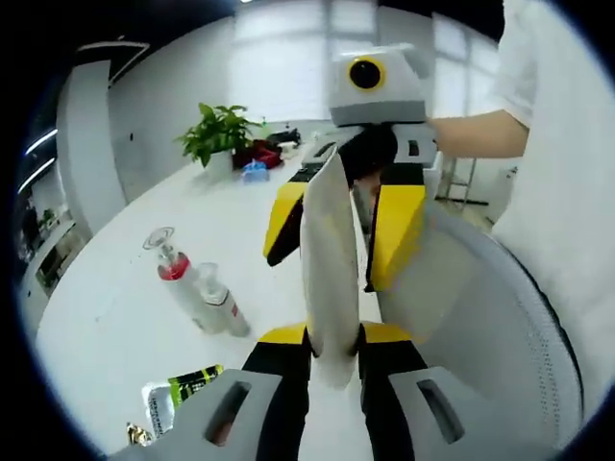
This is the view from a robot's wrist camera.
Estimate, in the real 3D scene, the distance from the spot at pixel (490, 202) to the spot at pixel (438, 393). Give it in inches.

120.2 in

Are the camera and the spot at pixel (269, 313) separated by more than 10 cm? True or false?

True

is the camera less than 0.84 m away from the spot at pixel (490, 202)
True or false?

False

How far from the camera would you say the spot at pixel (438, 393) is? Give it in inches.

1.8 in

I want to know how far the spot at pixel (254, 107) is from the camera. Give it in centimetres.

175.8 cm

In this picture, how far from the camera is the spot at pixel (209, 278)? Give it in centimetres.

18.4 cm

